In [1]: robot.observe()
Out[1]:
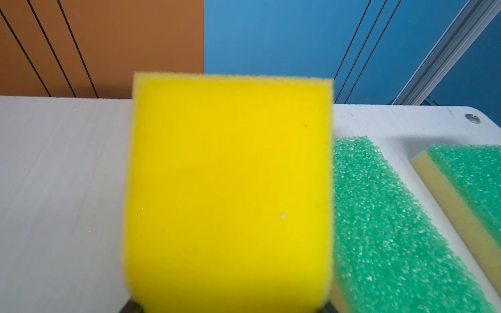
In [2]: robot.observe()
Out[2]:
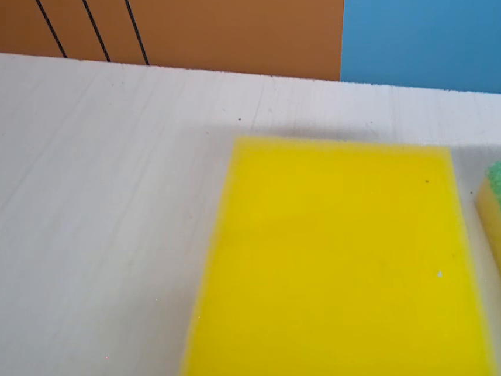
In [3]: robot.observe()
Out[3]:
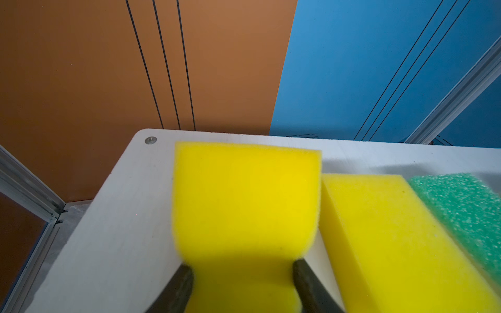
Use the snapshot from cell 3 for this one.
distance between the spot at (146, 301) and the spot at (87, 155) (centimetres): 46.5
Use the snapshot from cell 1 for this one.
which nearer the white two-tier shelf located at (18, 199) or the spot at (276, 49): white two-tier shelf located at (18, 199)
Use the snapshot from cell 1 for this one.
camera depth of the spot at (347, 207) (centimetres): 13.9
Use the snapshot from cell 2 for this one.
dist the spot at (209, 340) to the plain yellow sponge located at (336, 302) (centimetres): 3.0
